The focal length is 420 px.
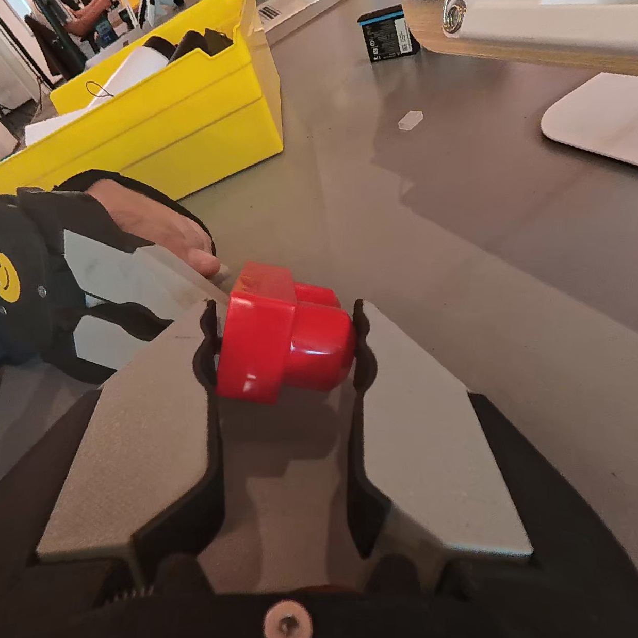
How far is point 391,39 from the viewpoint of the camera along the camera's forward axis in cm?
41.7

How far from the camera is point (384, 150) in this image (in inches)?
12.89

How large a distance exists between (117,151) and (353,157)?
0.206m

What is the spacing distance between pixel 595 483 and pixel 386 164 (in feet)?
0.794

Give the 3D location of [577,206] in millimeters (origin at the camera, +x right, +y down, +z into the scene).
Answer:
(128, -55, 223)

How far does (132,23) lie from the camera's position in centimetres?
170.4

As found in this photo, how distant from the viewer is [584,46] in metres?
0.152

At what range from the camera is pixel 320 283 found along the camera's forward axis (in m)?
0.256

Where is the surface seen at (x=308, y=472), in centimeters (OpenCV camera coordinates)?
(-0.6, 6.8, 17.9)

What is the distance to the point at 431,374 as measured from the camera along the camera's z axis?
0.329 ft

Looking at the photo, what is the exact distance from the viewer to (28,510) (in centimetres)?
6.1

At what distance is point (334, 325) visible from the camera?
0.403ft

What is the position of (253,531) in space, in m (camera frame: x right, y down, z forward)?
(-0.029, 0.091, 0.169)

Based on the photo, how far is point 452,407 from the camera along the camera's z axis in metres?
0.091
